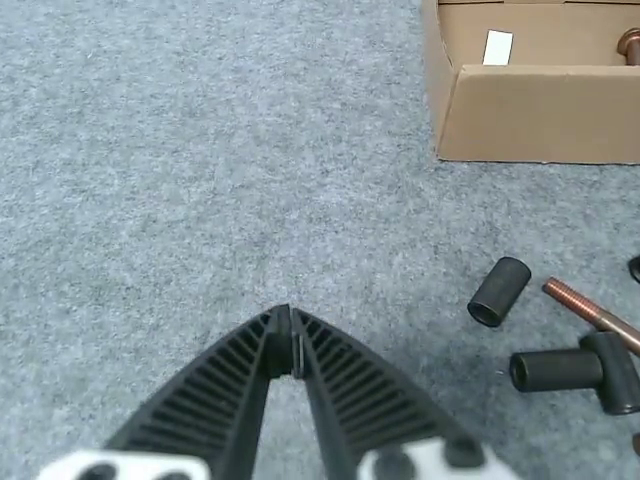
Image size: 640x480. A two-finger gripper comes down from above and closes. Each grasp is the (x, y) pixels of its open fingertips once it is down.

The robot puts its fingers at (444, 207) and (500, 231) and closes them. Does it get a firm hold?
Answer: No

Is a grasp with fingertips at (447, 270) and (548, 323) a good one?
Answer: Yes

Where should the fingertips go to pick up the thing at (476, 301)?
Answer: [[461, 273], [534, 317]]

